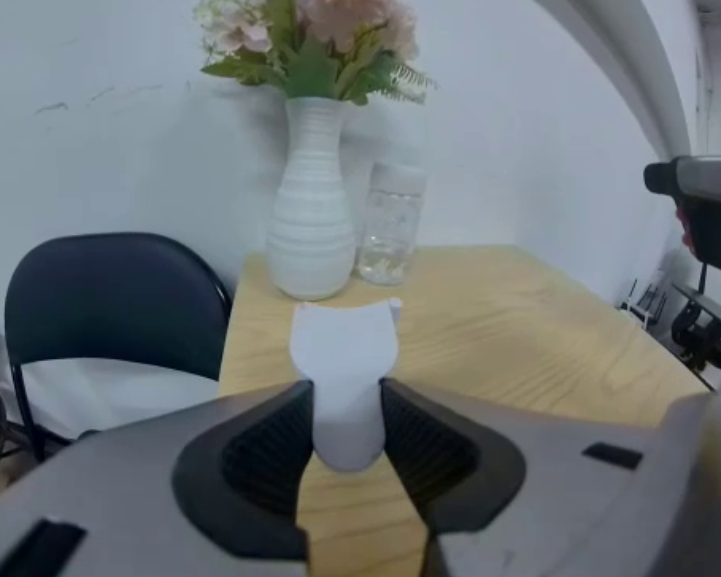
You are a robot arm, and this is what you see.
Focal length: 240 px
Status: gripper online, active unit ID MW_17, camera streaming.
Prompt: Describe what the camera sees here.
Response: A gripper with black, ridged fingertips holds a white object above a light wooden table. On the table near a white wall stand a white ribbed vase of flowers and a clear container with a pale lid. A dark chair is on the left, and part of another grey and black device shows at the right edge.

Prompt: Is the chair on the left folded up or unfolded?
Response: Unfolded

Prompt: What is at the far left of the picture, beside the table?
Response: It is a chair with a dark backrest.

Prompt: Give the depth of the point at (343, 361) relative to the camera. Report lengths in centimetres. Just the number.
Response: 12.7

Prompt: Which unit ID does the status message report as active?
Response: MW_17

